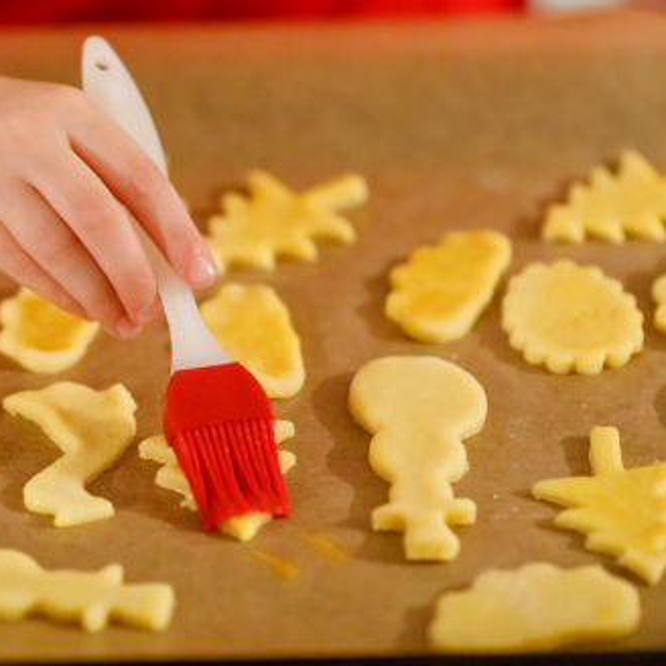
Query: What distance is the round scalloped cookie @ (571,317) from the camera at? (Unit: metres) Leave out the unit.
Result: 0.656
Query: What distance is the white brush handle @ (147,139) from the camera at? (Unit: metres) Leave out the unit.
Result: 0.623
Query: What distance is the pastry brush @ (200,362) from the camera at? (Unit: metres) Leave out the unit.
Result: 0.605
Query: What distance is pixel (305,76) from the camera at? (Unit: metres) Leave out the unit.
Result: 0.783
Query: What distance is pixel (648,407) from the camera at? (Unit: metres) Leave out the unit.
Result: 0.621
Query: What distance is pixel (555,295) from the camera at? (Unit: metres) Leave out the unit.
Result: 0.671
